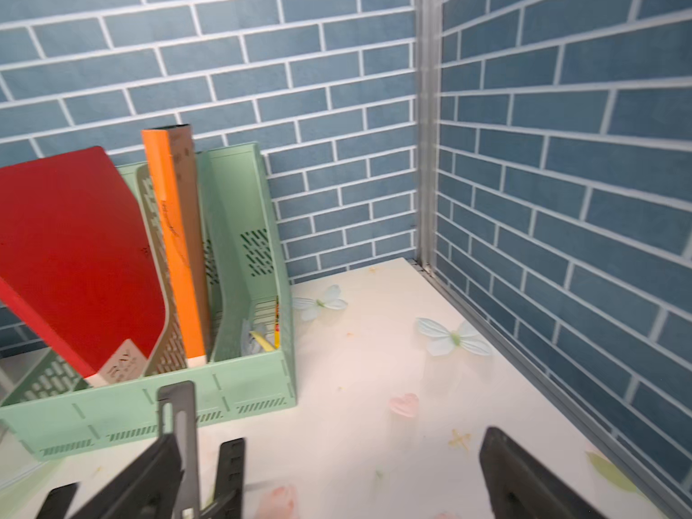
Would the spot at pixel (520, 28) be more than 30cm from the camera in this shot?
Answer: Yes.
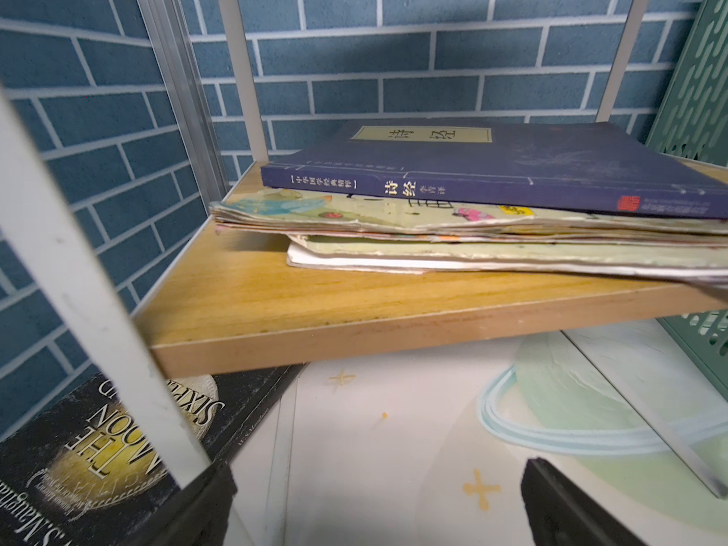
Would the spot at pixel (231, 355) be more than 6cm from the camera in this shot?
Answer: Yes.
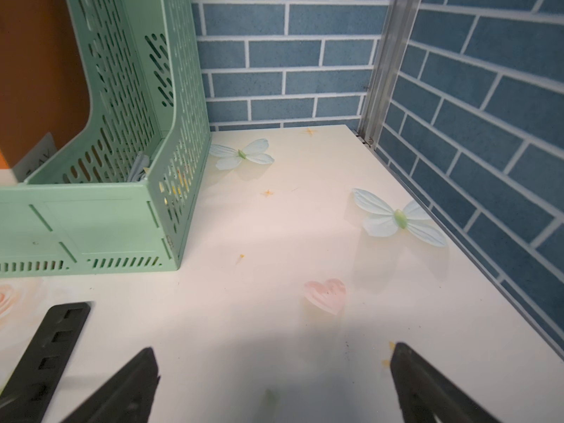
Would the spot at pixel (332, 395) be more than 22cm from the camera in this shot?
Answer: No.
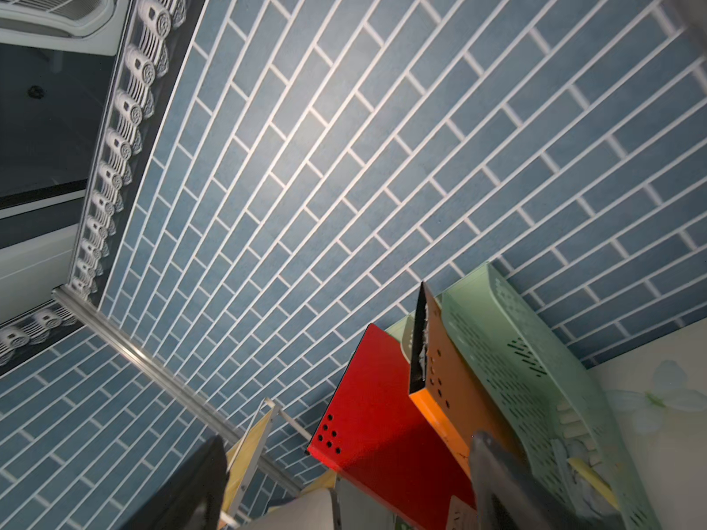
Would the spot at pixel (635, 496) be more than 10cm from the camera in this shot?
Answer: Yes.
